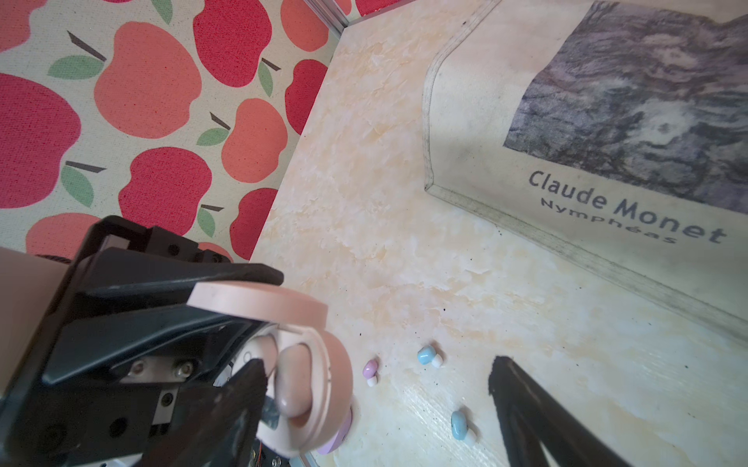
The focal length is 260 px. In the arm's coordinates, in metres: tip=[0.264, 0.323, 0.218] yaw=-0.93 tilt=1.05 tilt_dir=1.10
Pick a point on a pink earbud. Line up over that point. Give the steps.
Pink earbud: at (292, 380)
Spot straight below the gripper: (514, 362)
Error right in the picture ≈ -0.020 m
Error up in the picture ≈ -0.002 m
Picture right, in the arm's axes = (cos(yaw), sin(yaw)) = (cos(-0.93), sin(-0.93)) = (0.598, -0.802)
Picture up, in the arm's axes = (-sin(yaw), cos(yaw)) = (0.802, 0.598)
Move = error right · picture right + error up · picture up = -0.020 · (0.598, -0.802) + (-0.002) · (0.802, 0.598) = (-0.014, 0.015) m
Goal = tip + move = (0.264, 0.323) + (-0.014, 0.015) = (0.250, 0.338) m
Distance to move = √((-0.014)² + 0.015²) = 0.021 m
Lined up already (within 0.02 m)? 0.021 ≥ 0.02, so no
